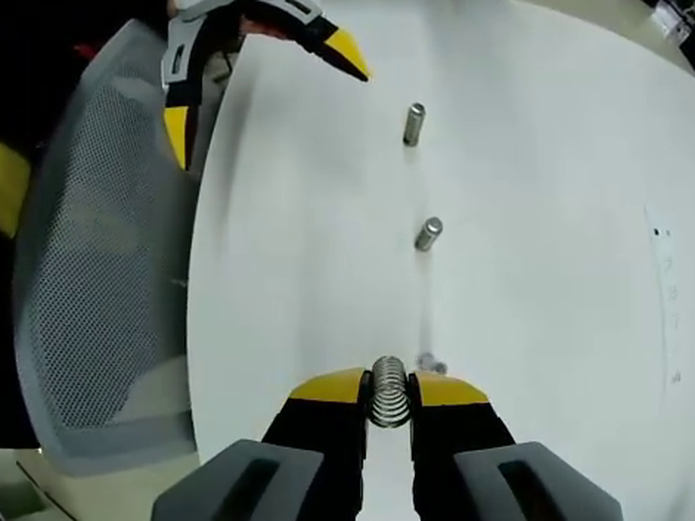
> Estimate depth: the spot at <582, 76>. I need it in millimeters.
About 326 millimeters.
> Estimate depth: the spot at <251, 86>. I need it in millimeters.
About 343 millimeters.
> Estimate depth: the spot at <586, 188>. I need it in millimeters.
About 287 millimeters.
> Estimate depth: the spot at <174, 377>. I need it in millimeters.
About 290 millimeters.
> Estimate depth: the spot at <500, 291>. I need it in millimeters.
About 271 millimeters.
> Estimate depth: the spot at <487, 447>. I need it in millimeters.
About 61 millimeters.
